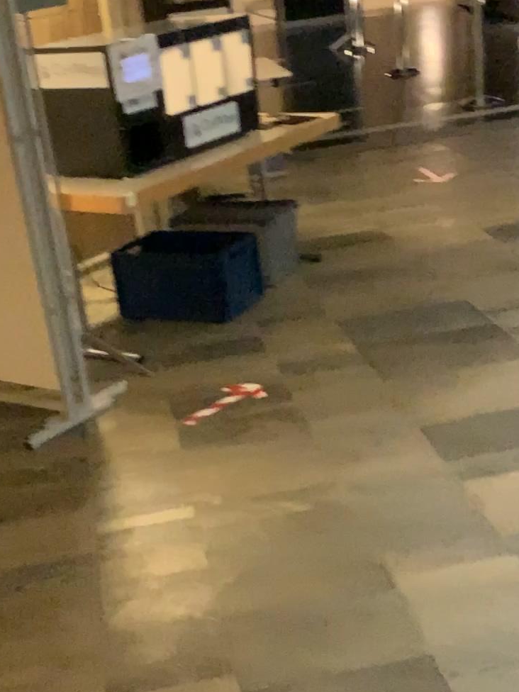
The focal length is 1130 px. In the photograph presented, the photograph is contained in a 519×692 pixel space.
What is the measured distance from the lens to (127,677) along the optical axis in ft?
8.62

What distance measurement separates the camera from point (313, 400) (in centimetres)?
407

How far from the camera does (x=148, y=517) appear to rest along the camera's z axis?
3.38 metres

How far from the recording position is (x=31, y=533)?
3.37m

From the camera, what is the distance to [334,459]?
359 cm

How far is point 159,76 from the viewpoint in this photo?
480 centimetres

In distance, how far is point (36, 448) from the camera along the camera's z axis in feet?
12.9

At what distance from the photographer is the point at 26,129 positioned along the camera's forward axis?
12.7 ft

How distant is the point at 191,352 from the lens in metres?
4.70
